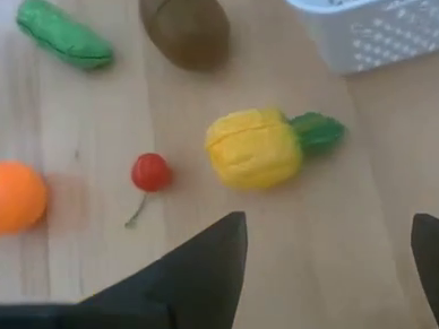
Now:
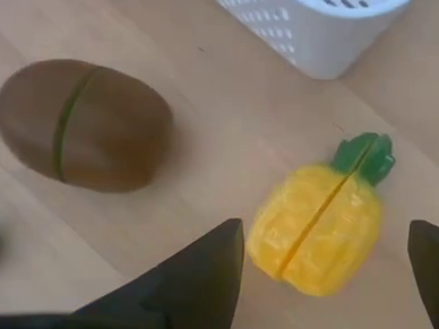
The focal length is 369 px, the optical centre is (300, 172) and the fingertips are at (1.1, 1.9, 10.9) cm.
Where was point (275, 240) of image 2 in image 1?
[218, 129]
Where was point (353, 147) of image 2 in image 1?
[312, 117]
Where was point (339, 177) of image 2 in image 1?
[280, 123]
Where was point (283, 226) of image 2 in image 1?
[228, 125]
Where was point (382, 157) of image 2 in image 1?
[325, 133]
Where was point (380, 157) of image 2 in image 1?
[323, 131]
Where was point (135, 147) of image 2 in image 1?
[195, 40]
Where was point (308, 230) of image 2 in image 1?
[236, 133]
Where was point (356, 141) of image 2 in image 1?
[318, 116]
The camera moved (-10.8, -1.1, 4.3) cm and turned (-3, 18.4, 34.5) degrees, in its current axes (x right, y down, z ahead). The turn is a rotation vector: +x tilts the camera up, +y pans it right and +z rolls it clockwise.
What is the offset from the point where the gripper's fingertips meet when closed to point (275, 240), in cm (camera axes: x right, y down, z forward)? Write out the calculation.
Match in image 1: (218, 129)
Lens distortion: small
Corrected for the turn = (218, 129) rotated by (3, -18.4, -34.5) degrees = (68, 203)
Disparity in x = 68 - 275 = -207 px
Pixels from centre = 68 - 300 = -232 px
Depth = (focal length * move right - pixels from centre * move ahead) / disparity = (369 * (-10.8) - (-232) * 4.3) / (-207) = (-3985.2 - (-997.6)) / (-207) = -2987.6 / (-207) = 14.4 cm
Right of the camera = (x - centre x) * depth / focal length = (275 - 300) * 14.4 / 369 = -1.0 cm
Down from the camera = (y - centre y) * depth / focal length = (240 - 172) * 14.4 / 369 = 2.7 cm
From the fingertips = (right, down, depth) - fingertips = (-1.0, 2.7, 14.4) - (1.1, 1.9, 10.9) = (-2.1, 0.8, 3.5) cm
Is that point where the fingertips would close? no
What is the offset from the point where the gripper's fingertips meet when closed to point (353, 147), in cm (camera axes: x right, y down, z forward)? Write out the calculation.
Match in image 1: (312, 117)
Lens distortion: small
Corrected for the turn = (312, 117) rotated by (3, -18.4, -34.5) degrees = (155, 134)
Disparity in x = 155 - 353 = -198 px
Pixels from centre = 155 - 300 = -145 px
Depth = (focal length * move right - pixels from centre * move ahead) / disparity = (369 * (-10.8) - (-145) * 4.3) / (-198) = (-3985.2 - (-623.5)) / (-198) = -3361.7 / (-198) = 17.0 cm
Right of the camera = (x - centre x) * depth / focal length = (353 - 300) * 17.0 / 369 = 2.4 cm
Down from the camera = (y - centre y) * depth / focal length = (147 - 172) * 17.0 / 369 = -1.2 cm
From the fingertips = (right, down, depth) - fingertips = (2.4, -1.2, 17.0) - (1.1, 1.9, 10.9) = (1.3, -3.1, 6.1) cm
Is that point where the fingertips would close? no
